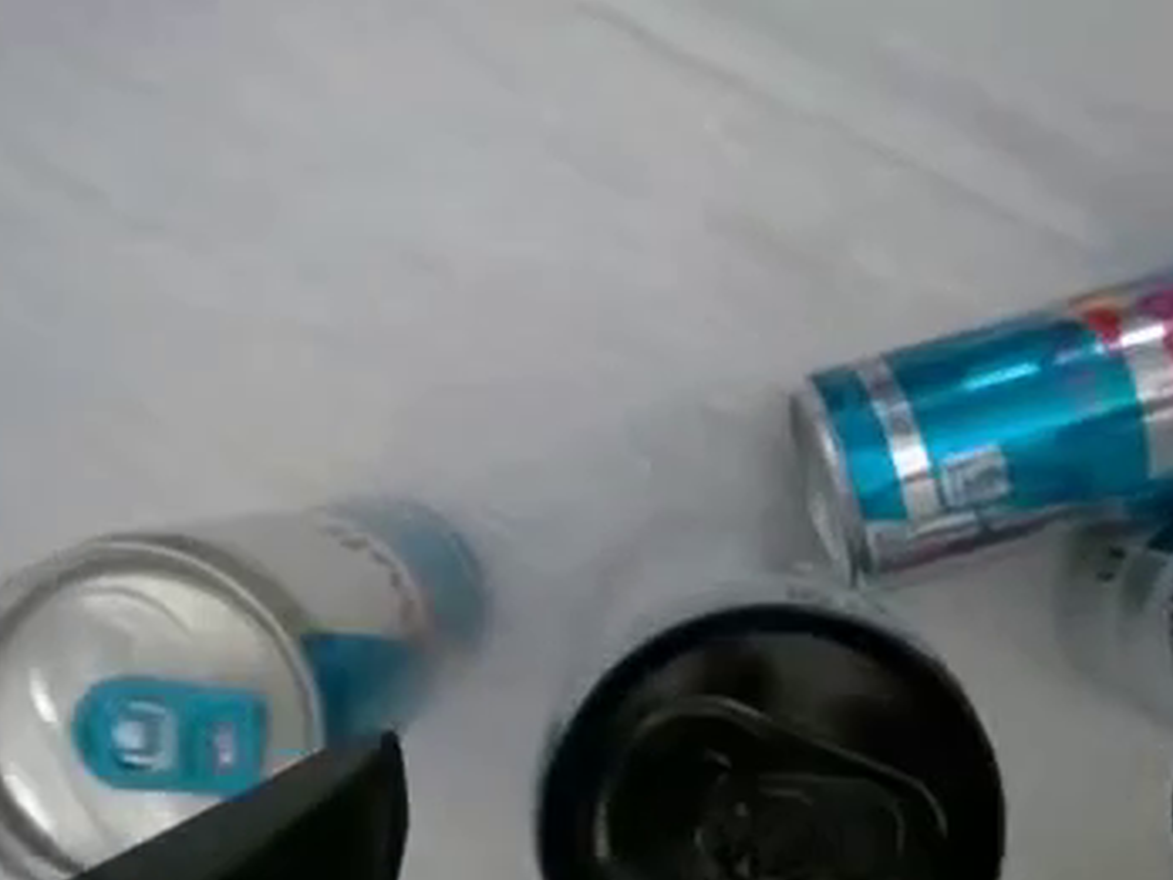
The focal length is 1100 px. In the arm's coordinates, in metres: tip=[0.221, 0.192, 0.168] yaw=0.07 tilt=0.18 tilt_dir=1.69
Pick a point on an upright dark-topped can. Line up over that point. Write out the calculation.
Upright dark-topped can: at (780, 814)
Where the gripper would land: (792, 731)
Gap right in the image ≈ -0.002 m
Gap up in the image ≈ -0.010 m
Image right, in the arm's axes = (cos(yaw), sin(yaw)) = (cos(0.07), sin(0.07)) = (0.998, 0.070)
Image up, in the arm's axes = (-sin(yaw), cos(yaw)) = (-0.070, 0.998)
Move = gap right · image right + gap up · image up = -0.002 · (0.998, 0.070) + (-0.010) · (-0.070, 0.998) = (-0.001, -0.010) m
Goal = tip + move = (0.221, 0.192) + (-0.001, -0.010) = (0.220, 0.182) m
Distance to move = √((-0.001)² + (-0.010)²) = 0.010 m
Lined up to begin with (within 0.02 m)? 0.010 < 0.02, so yes
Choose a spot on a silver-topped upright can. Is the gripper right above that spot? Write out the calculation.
Silver-topped upright can: at (133, 723)
Where the gripper would land: (792, 731)
Gap right in the image ≈ -0.089 m
Gap up in the image ≈ -0.006 m
Image right, in the arm's axes = (cos(yaw), sin(yaw)) = (cos(0.07), sin(0.07)) = (0.998, 0.070)
Image up, in the arm's axes = (-sin(yaw), cos(yaw)) = (-0.070, 0.998)
Move = gap right · image right + gap up · image up = -0.089 · (0.998, 0.070) + (-0.006) · (-0.070, 0.998) = (-0.088, -0.012) m
Goal = tip + move = (0.221, 0.192) + (-0.088, -0.012) = (0.133, 0.180) m
Distance to move = √((-0.088)² + (-0.012)²) = 0.089 m
Lined up (within 0.02 m)? 0.089 ≥ 0.02, so no
